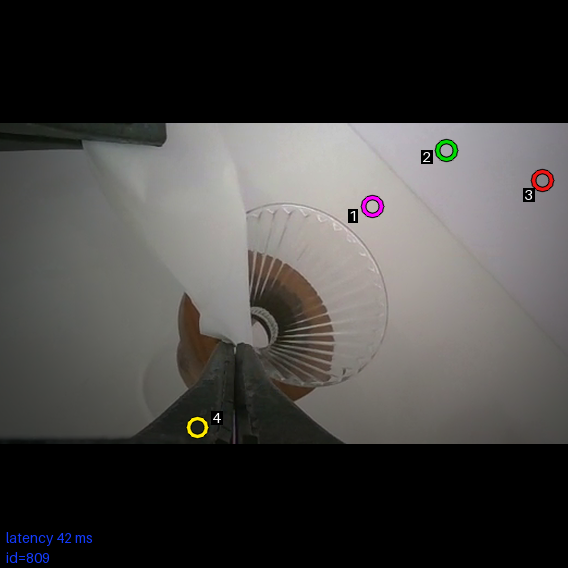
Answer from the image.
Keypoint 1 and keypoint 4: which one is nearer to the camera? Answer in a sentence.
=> Keypoint 4 is nearer the lens.
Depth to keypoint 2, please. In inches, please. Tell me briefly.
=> Around 25.0 inches.
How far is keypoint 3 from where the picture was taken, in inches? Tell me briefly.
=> Depth: 23.0 inches.
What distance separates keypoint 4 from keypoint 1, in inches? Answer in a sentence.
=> I get 22.5 inches.
